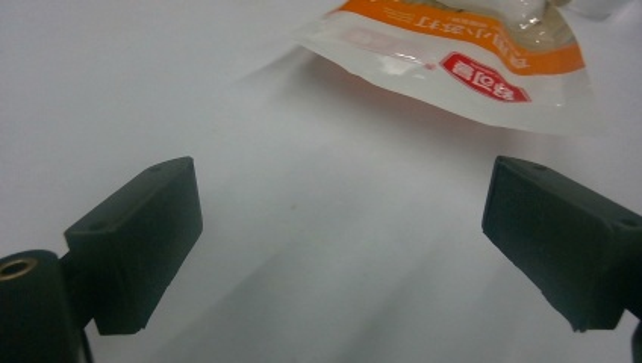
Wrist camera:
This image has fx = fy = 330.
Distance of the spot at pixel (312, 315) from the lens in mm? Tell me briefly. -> It's about 110 mm away.
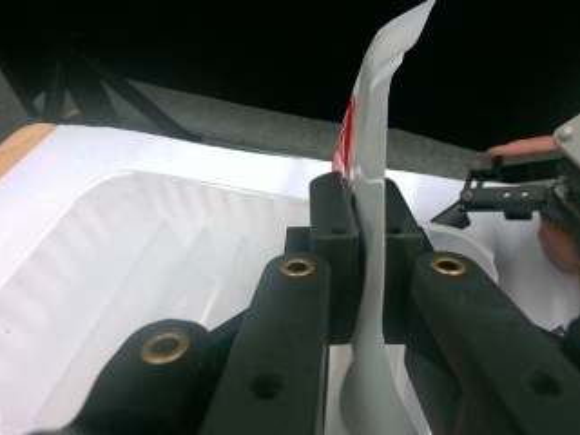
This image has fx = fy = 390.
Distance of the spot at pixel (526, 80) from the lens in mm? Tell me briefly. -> It's about 746 mm away.
